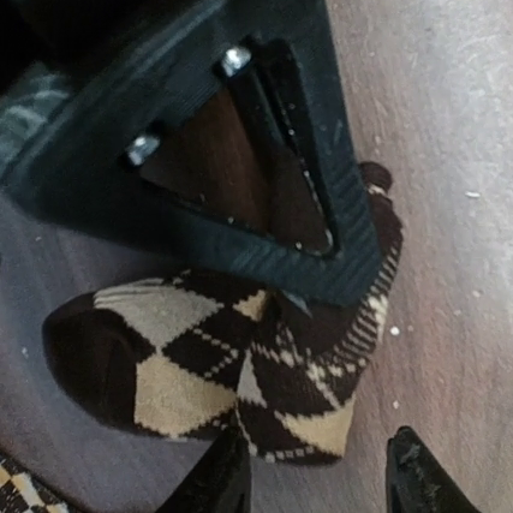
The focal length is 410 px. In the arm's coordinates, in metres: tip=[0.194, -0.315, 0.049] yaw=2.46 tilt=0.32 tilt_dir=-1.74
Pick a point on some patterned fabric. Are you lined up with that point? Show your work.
Patterned fabric: at (5, 488)
Where the gripper would land: (325, 419)
Error right in the picture ≈ -0.200 m
Error up in the picture ≈ -0.114 m
Picture right, in the arm's axes = (cos(yaw), sin(yaw)) = (cos(2.46), sin(2.46)) = (-0.777, 0.630)
Picture up, in the arm's axes = (-sin(yaw), cos(yaw)) = (-0.630, -0.777)
Move = error right × picture right + error up × picture up = -0.200 × (-0.777, 0.630) + (-0.114) × (-0.630, -0.777) = (0.227, -0.037) m
Goal = tip + move = (0.194, -0.315) + (0.227, -0.037) = (0.421, -0.352) m
Length of the move = √(0.227² + (-0.037)²) = 0.230 m
Lined up (within 0.02 m)? 0.230 ≥ 0.02, so no
